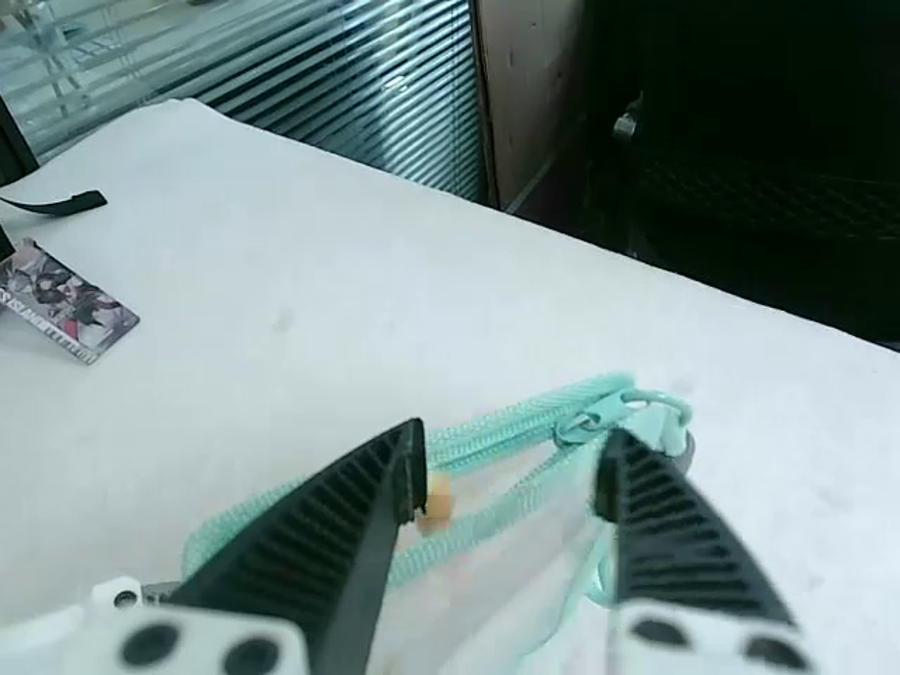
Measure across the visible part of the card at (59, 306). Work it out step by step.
Real size ~ 4.9 cm
Endpoints: (42, 331), (80, 277)
Size in pixels = sqrt((80 - 42)**2 + (331 - 277)**2) = 66 px
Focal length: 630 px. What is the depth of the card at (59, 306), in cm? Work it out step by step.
Distance from the camera = focal length * real size / size in pixels = 630 * 4.9 / 66 = 46.8 cm
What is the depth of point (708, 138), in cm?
69.4
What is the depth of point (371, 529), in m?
0.102
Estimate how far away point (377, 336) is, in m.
0.482
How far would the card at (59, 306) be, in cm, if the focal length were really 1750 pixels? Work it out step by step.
Distance from the camera = focal length * real size / size in pixels = 1750 * 4.9 / 66 = 129.9 cm
